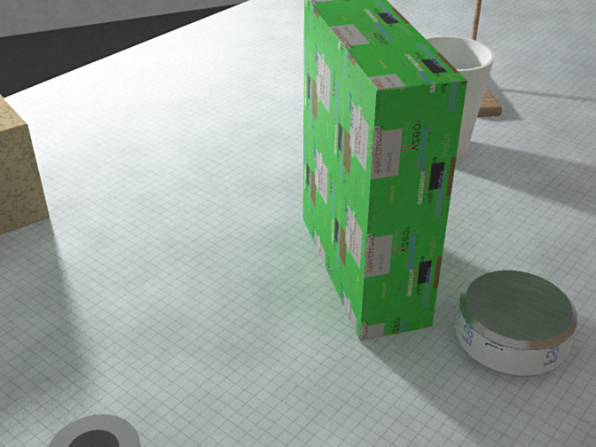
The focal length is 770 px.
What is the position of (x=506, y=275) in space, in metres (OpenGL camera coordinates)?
(0.160, -0.040, -0.583)

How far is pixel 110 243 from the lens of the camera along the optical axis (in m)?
0.67

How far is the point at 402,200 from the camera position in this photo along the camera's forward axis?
1.661ft

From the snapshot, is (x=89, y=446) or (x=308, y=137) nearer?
(x=89, y=446)

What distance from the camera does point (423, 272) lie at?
55.0 centimetres

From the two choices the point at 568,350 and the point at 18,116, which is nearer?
the point at 568,350

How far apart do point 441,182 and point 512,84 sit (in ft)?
1.56

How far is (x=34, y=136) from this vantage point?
0.82m

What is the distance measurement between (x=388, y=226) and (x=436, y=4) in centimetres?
72.3

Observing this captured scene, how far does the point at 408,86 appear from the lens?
0.46 m

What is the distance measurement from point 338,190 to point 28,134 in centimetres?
27.3

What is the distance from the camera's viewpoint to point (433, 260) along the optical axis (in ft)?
1.79

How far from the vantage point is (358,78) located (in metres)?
0.48

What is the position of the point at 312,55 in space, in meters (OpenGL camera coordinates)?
(0.011, 0.127, -0.581)

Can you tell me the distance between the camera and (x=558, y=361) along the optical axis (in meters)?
0.54

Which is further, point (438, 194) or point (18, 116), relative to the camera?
point (18, 116)

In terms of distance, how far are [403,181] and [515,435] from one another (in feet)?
0.60
